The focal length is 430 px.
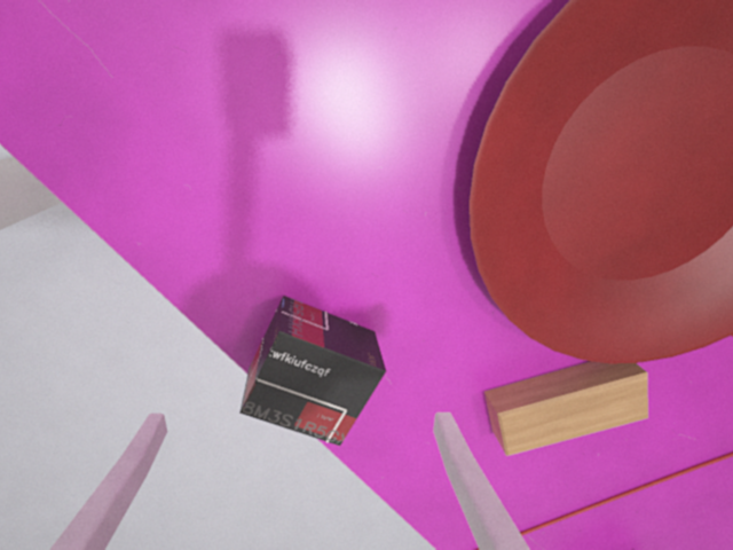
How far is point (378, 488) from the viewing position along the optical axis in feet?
1.066

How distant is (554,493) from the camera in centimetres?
34.9

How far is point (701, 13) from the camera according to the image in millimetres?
215

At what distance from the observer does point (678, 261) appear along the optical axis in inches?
10.79

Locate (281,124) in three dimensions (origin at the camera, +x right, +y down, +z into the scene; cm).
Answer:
(-4.5, -7.7, 21.5)

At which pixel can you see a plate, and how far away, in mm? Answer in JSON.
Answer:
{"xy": [649, 175], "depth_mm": 249}

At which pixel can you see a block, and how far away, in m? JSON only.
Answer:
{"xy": [567, 405], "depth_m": 0.281}

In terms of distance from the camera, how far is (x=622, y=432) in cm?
33.1

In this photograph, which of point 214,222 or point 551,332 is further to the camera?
point 551,332

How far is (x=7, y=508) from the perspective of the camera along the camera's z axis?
1.273 m

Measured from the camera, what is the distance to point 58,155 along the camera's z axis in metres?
0.205

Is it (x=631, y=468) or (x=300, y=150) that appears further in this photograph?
(x=631, y=468)

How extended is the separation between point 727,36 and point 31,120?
0.342 metres

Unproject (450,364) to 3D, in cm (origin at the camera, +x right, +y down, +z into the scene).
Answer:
(5.4, 5.9, 28.8)

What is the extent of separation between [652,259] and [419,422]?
17.6cm

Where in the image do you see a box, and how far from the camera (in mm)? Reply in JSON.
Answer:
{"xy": [313, 372], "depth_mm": 225}

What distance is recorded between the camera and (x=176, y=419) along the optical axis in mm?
1223

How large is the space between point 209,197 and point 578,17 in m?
0.193

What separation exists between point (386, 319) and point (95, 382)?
1199mm

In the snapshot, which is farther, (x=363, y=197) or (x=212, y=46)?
(x=363, y=197)
